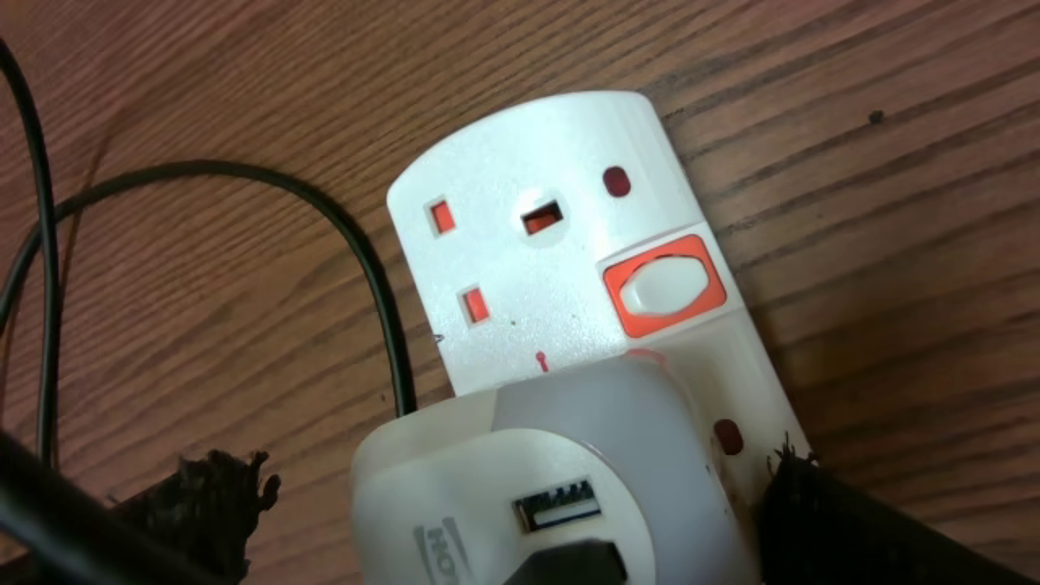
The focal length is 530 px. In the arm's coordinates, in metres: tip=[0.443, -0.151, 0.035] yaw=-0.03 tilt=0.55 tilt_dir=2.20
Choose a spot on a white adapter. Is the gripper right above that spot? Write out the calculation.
White adapter: pixel (572, 275)
Spot straight below the gripper: (513, 483)
Error right in the picture ≈ 0.006 m
Error up in the picture ≈ 0.038 m
Picture right, in the arm's axes = (cos(yaw), sin(yaw)) = (cos(-0.03), sin(-0.03)) = (1.000, -0.030)
Picture up, in the arm's axes = (-sin(yaw), cos(yaw)) = (0.030, 1.000)
Move = error right * picture right + error up * picture up = 0.006 * (1.000, -0.030) + 0.038 * (0.030, 1.000) = (0.007, 0.038) m
Goal = tip + move = (0.443, -0.151) + (0.007, 0.038) = (0.450, -0.113) m
Distance to move = sqrt(0.007^2 + 0.038^2) = 0.039 m
Lined up (within 0.02 m)? 0.039 >= 0.02, so no
